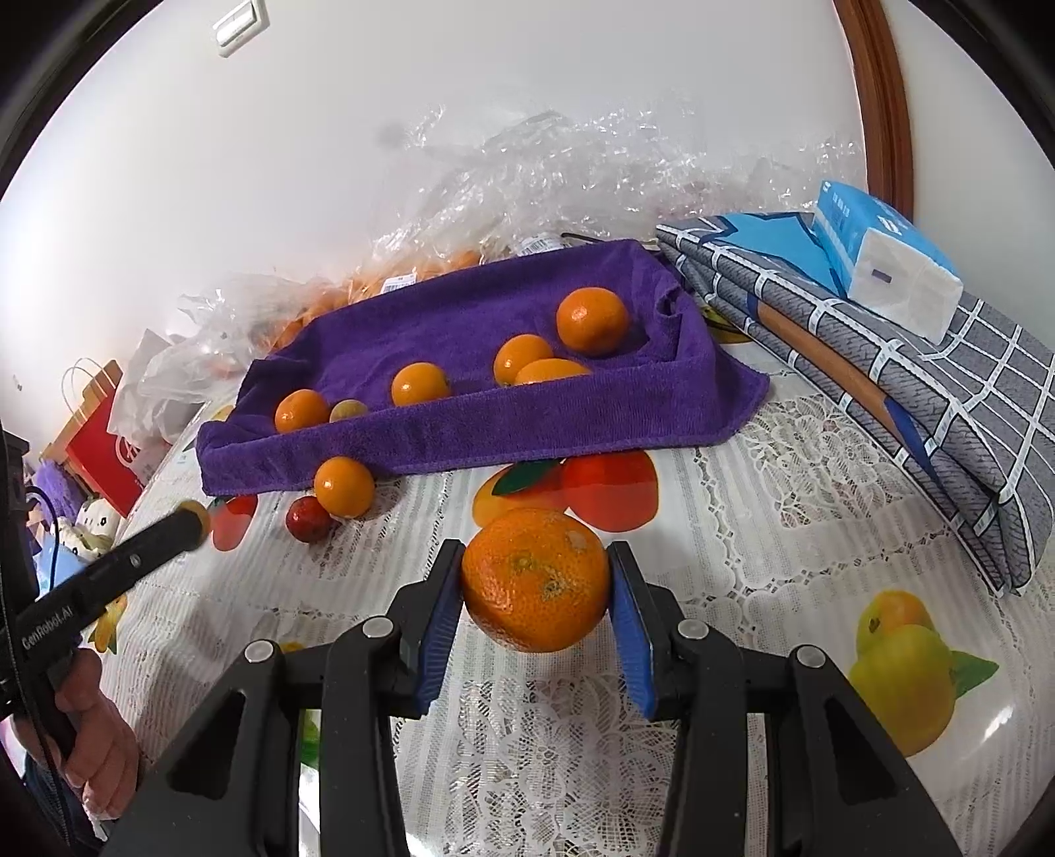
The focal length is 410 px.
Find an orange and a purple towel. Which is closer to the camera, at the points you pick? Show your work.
Orange: at (536, 581), depth: about 9.6 cm
Purple towel: at (668, 388), depth: about 16.8 cm
Comparison: 9.6 < 16.8
Answer: orange
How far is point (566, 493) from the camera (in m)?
0.178
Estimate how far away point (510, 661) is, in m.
0.128
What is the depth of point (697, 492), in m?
0.161
